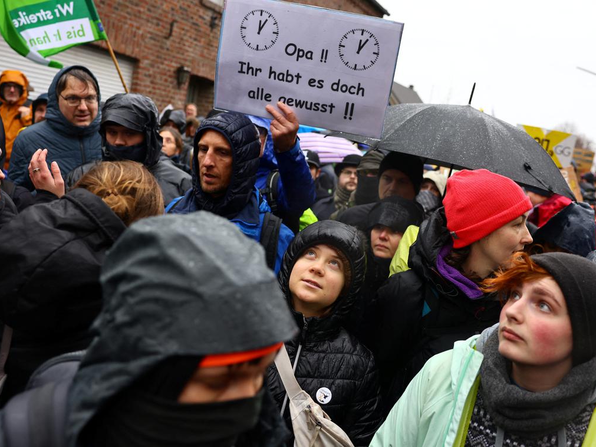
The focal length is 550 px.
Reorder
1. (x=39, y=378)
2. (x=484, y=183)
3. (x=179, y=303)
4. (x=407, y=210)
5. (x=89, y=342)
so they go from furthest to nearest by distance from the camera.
1. (x=407, y=210)
2. (x=484, y=183)
3. (x=89, y=342)
4. (x=39, y=378)
5. (x=179, y=303)

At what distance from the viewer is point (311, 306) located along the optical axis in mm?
2522

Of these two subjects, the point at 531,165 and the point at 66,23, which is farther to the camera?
the point at 66,23

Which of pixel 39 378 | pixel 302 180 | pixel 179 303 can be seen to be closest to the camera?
pixel 179 303

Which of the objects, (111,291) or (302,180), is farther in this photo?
(302,180)

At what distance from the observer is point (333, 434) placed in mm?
2120

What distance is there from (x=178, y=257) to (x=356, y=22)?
7.18 ft

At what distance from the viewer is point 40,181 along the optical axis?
2.62m

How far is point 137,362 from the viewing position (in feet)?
3.21

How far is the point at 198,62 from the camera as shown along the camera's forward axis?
40.0 feet

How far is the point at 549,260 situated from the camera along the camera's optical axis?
1768 millimetres

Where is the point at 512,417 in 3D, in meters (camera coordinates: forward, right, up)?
(1.75, 0.68, -0.62)

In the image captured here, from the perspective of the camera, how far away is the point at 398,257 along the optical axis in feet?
10.5

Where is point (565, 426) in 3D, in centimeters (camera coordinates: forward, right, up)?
(172, 84, -63)

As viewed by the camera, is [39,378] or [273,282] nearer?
[273,282]

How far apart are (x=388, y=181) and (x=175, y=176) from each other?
1.60 meters

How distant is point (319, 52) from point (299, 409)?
178 centimetres

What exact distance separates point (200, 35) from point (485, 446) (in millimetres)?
11669

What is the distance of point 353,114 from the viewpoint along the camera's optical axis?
2906mm

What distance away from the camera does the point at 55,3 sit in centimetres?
426

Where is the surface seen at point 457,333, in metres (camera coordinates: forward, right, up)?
(2.54, 0.74, -0.51)

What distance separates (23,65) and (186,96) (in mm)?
4152

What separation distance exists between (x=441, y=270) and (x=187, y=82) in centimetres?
1037
